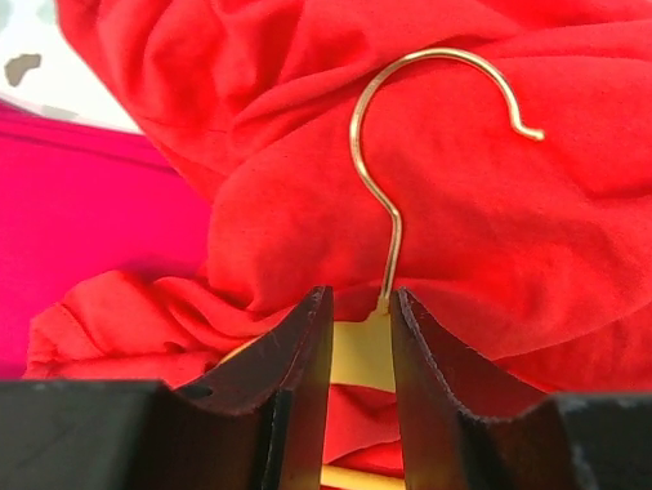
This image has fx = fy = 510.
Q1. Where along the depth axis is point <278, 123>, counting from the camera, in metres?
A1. Looks like 0.152 metres.

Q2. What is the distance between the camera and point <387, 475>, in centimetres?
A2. Roughly 18.9 centimetres.

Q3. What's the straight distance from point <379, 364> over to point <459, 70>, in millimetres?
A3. 93 millimetres

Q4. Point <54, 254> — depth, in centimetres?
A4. It's roughly 21.2 centimetres from the lens.

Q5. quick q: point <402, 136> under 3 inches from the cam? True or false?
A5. False.

